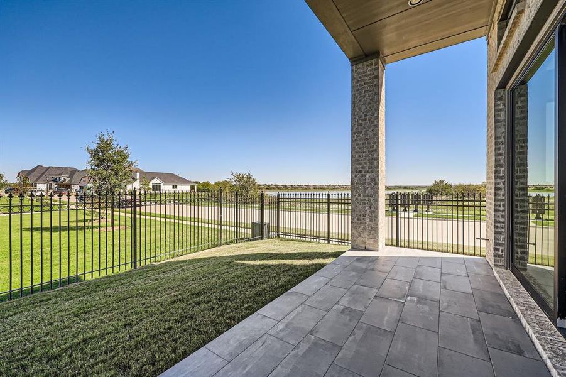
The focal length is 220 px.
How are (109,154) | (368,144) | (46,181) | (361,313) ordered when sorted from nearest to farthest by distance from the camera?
1. (361,313)
2. (368,144)
3. (109,154)
4. (46,181)

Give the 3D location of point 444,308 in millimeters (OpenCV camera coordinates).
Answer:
(1855, 1383, 2518)

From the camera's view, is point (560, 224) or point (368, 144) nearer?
point (560, 224)

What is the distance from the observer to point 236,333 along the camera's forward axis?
205 cm

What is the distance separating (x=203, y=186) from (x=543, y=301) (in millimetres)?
40344

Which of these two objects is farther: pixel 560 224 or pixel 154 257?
pixel 154 257

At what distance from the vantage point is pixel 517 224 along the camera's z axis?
3.19 metres

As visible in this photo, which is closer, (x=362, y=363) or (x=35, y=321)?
(x=362, y=363)

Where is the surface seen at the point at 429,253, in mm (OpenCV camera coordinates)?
(3261, 1442, 4859)

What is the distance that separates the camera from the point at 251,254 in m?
5.21

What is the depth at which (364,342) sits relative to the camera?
1.92 m

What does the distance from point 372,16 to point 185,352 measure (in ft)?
17.6

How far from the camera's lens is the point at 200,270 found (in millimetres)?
4039

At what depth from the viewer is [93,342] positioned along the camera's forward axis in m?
1.93

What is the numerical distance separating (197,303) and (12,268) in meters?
5.69

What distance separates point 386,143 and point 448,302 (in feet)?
12.6

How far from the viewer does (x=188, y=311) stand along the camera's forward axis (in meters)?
2.48

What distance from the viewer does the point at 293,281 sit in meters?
3.38

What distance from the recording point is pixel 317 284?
3.26 metres

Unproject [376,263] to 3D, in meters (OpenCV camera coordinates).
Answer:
(1.80, 1.45, 4.22)

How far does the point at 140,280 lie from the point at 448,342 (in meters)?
4.22

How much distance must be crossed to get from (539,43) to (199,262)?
5.93 m

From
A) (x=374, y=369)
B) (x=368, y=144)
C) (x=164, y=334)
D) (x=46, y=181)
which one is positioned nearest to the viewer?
(x=374, y=369)
